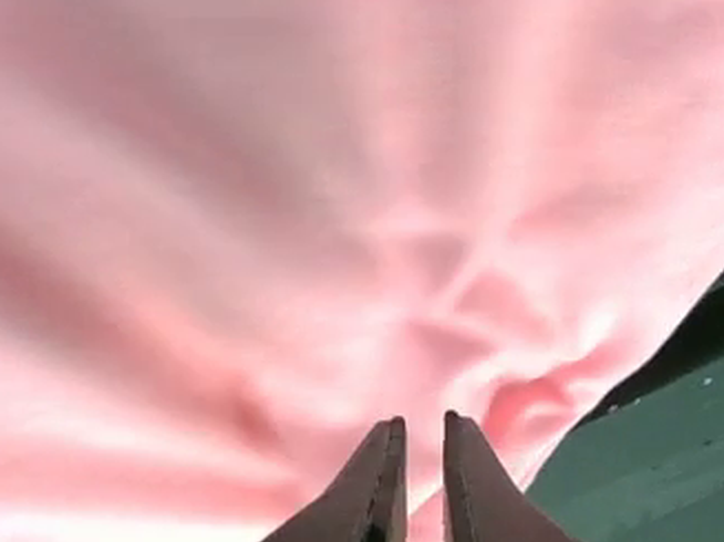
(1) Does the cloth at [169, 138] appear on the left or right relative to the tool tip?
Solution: left
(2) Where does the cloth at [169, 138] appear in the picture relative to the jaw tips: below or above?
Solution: above
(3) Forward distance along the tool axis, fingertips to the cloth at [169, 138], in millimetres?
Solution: ~30 millimetres
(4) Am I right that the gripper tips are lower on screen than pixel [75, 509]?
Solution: no
